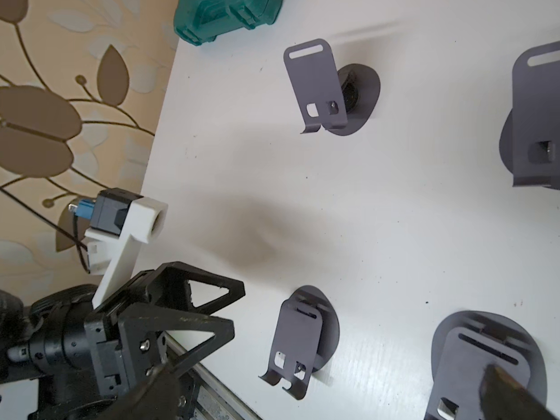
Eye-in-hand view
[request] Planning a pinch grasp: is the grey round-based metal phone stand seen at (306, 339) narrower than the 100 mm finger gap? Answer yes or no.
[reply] Yes.
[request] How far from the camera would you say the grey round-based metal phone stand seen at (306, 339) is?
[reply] 32.2 cm.
